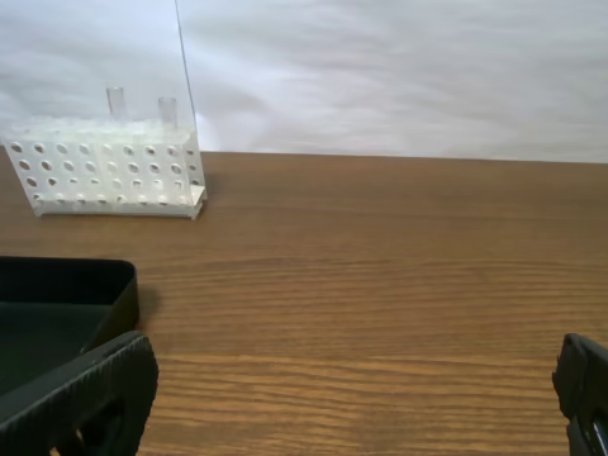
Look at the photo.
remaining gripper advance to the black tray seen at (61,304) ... 161 mm
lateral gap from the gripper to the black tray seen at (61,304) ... 250 mm left
